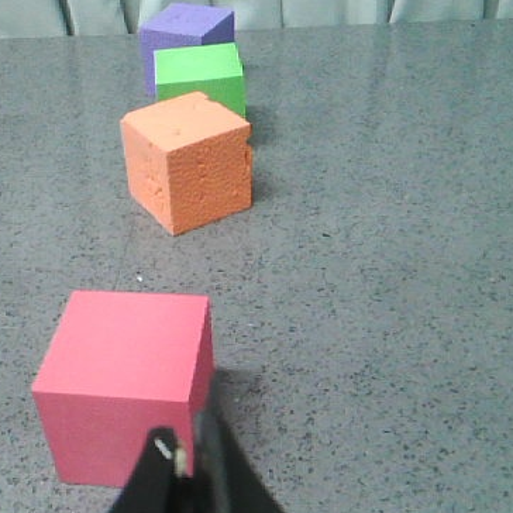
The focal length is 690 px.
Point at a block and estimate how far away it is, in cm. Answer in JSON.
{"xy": [127, 368], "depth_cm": 27.1}
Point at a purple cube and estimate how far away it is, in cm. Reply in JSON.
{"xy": [183, 23], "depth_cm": 56.7}
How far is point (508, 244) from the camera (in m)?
0.41
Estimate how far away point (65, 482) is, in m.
0.30
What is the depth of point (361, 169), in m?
0.48
